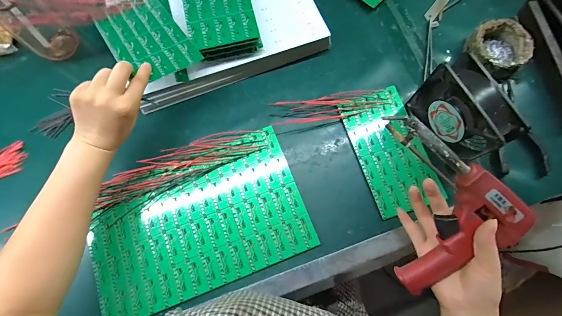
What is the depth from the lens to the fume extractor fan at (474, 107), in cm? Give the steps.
Edge pixels: (439, 64), (514, 140)
Real size across the view ≈ 14.4 cm
Apparent size = √((514 - 439)² + (140 - 64)²) = 107 px
Focal length ≈ 290 px
Distance from the camera = focal length · real size / apparent size = 290 · 14.4 / 107 = 39.0 cm
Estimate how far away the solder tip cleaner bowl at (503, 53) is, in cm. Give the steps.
Edge pixels: (479, 24), (526, 63)
Real size across the view ≈ 9.8 cm
Apparent size = √((526 - 479)² + (63 - 24)²) = 61 px
Distance from the camera = focal length · real size / apparent size = 290 · 9.8 / 61 = 46.6 cm
